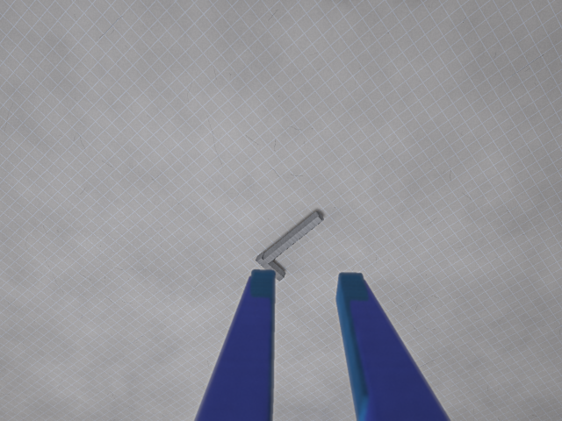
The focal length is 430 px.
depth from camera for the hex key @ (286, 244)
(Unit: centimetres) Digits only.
32.9
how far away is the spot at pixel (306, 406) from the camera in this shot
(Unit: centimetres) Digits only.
42.5
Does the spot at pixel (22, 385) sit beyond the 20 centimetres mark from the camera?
Yes.
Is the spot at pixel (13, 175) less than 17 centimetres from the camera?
No.
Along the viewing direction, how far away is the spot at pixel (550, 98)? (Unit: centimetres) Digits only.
28.6
